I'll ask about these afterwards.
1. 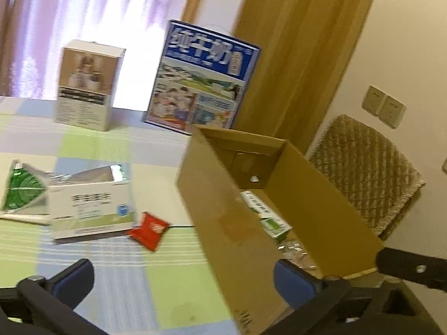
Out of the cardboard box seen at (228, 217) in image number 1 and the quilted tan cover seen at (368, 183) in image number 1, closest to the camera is the cardboard box.
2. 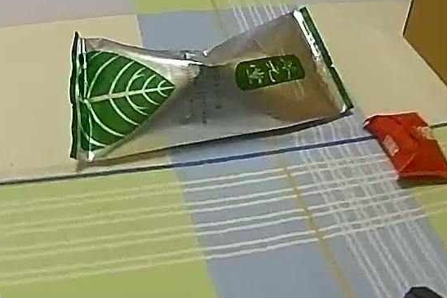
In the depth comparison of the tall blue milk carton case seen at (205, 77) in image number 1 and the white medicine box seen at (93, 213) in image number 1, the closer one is the white medicine box.
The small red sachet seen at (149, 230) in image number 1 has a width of 3.7 centimetres.
